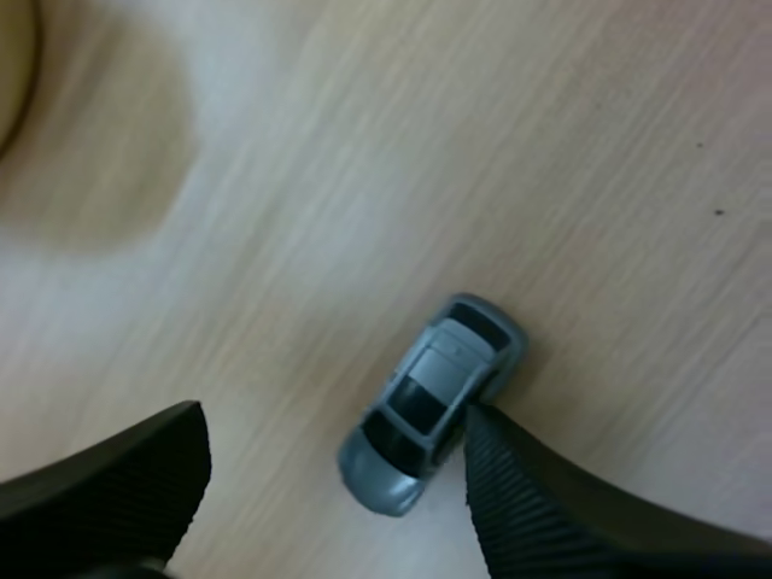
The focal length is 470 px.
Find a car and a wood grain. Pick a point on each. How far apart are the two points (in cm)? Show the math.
Car: at (433, 404), depth ≈ 11.4 cm
Wood grain: at (543, 145), depth ≈ 12.8 cm
Offset across the image ≈ 7.5 cm
Depth offset = 12.8 - 11.4 = 1.4 cm
Total distance = sqrt(offset across the image^2 + depth offset^2) = sqrt(7.5^2 + 1.4^2) = 7.6 cm
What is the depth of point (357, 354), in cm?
14.4
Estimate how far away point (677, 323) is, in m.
0.117
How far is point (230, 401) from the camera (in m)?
0.158
